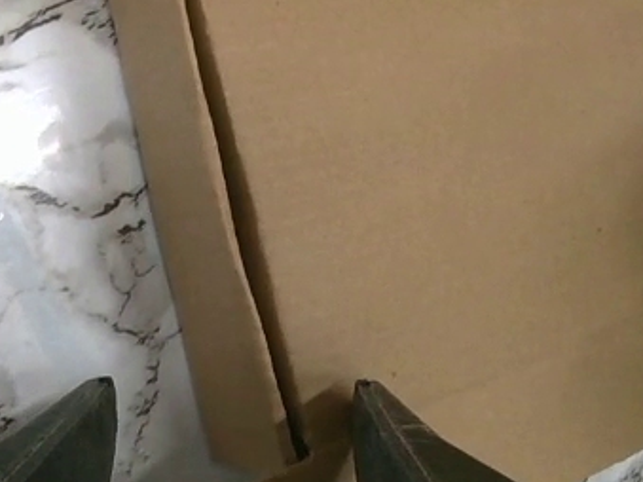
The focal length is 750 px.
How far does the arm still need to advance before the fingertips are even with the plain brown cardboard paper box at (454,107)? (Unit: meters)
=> Roughly 0.062 meters.
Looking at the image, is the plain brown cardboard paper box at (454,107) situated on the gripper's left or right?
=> Right.
